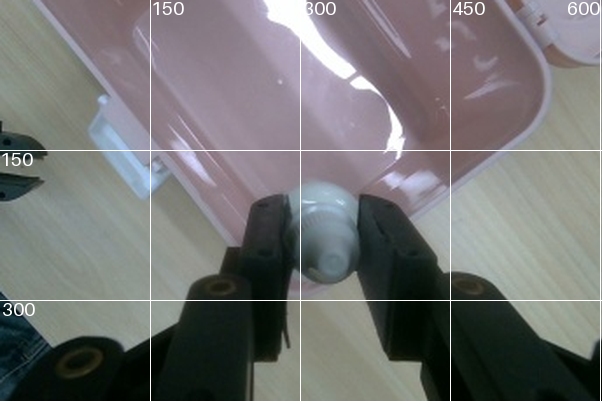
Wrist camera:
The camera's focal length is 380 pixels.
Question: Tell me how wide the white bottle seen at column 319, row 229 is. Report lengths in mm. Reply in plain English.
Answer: To fit around the white bottle seen at column 319, row 229, the fingers should spread 16 millimeters.

